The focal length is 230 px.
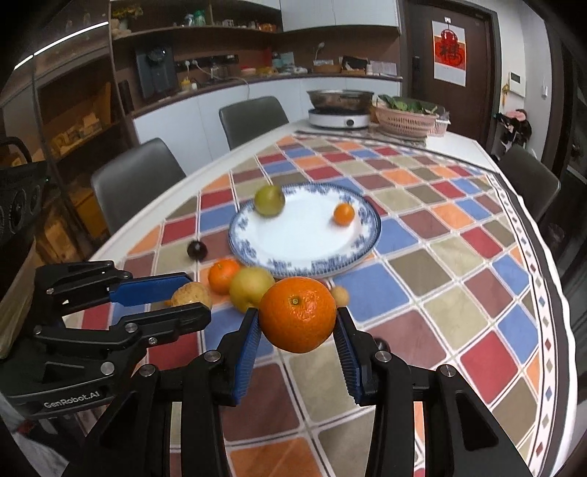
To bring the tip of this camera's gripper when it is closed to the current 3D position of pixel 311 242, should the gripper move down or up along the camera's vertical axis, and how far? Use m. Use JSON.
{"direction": "up", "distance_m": 0.050}

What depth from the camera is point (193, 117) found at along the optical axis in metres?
0.93

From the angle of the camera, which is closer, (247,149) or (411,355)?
(411,355)

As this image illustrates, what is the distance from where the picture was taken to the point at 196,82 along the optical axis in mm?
1143

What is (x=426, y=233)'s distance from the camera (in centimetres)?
29.7

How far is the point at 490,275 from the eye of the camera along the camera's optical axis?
22.7 cm

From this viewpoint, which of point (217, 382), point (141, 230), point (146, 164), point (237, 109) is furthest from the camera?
point (237, 109)

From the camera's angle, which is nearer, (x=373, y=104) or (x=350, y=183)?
(x=350, y=183)

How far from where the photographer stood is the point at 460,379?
5.4 centimetres

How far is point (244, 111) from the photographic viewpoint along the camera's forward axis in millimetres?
836

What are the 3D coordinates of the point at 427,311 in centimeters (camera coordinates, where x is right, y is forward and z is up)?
(14.0, 20.9, -6.3)

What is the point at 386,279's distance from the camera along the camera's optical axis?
24.6 centimetres

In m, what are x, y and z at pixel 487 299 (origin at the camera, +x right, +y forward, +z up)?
(0.237, 0.203, -0.058)

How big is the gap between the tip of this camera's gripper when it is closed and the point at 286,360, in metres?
0.09

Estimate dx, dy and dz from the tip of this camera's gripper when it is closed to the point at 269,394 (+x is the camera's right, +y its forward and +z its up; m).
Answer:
(-0.025, 0.038, -0.086)

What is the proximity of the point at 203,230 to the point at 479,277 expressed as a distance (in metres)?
0.42

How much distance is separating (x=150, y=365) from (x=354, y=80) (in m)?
2.07

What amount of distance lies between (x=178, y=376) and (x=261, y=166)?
20.57 inches

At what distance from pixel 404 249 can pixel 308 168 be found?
0.30m

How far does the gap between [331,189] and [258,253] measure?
7.14 inches

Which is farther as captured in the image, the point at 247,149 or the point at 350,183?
the point at 247,149

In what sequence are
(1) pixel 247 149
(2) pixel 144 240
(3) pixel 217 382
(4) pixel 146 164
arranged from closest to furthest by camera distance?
(3) pixel 217 382
(2) pixel 144 240
(1) pixel 247 149
(4) pixel 146 164

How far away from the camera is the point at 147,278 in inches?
4.79

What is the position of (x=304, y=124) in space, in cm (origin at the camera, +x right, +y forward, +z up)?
(3.1, 84.3, 54.2)

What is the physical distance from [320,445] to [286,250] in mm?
227

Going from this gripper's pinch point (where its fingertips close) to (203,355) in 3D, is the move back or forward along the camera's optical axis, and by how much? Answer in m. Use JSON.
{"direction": "back", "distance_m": 0.056}

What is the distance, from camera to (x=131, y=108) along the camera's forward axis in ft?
2.51
